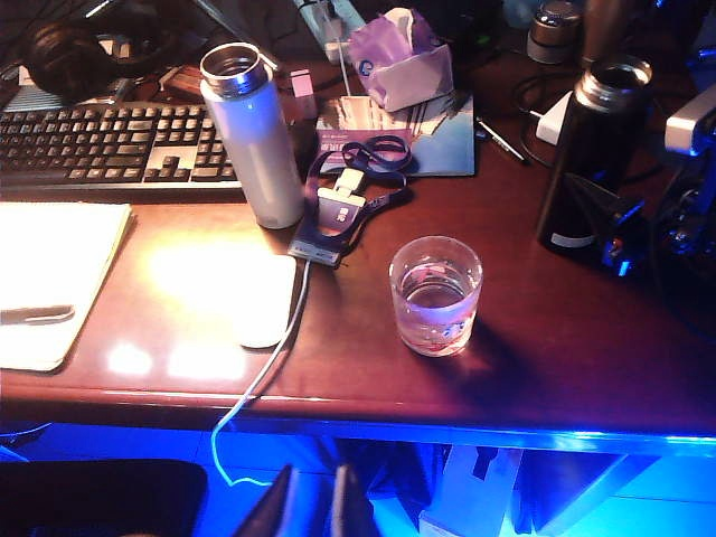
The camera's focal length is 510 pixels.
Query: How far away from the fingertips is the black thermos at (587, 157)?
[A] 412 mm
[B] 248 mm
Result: A
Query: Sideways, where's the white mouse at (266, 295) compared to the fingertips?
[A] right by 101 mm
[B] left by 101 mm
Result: B
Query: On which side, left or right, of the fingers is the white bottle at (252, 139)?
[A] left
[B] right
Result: A
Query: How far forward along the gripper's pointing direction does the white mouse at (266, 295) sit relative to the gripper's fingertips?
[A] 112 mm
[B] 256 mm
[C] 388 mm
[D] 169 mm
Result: C
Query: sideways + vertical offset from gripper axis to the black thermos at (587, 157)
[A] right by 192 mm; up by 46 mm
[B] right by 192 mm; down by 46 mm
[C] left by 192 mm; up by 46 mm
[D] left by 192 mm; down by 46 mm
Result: B
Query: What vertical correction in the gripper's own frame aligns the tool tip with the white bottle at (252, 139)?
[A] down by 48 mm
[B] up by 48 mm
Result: A
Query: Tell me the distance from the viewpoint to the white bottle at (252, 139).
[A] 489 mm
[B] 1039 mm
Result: A
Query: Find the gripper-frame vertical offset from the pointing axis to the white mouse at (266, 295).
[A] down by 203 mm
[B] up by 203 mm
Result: A
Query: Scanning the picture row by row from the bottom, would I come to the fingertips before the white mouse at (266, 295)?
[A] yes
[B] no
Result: A
